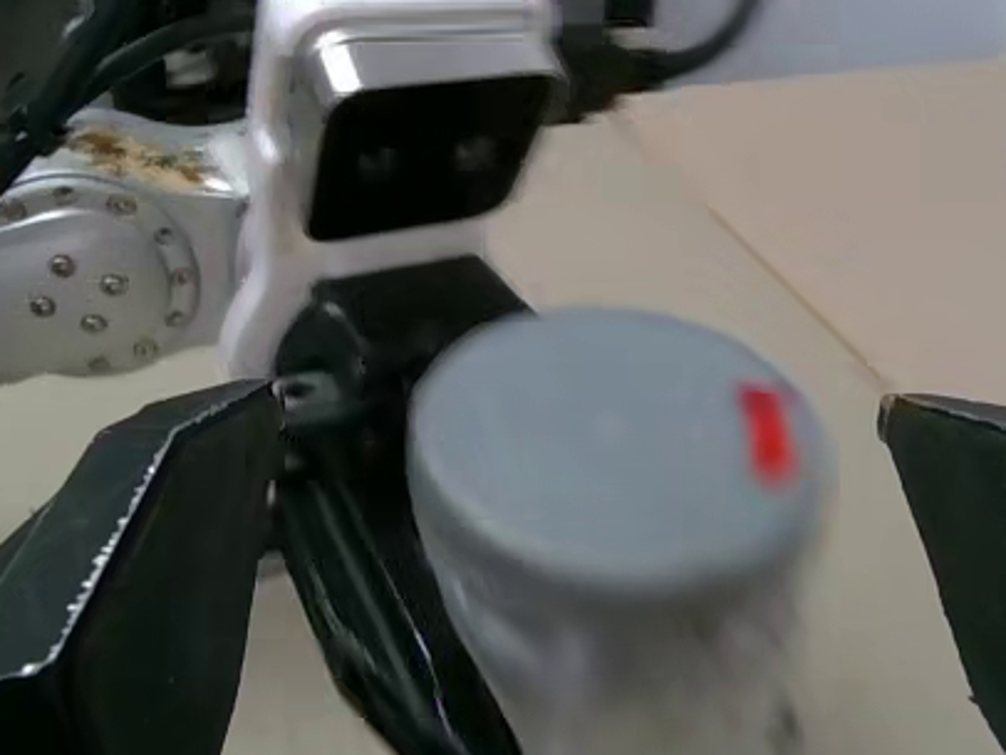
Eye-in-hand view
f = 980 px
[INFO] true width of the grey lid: 4.3 cm
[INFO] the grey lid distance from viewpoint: 10.0 cm
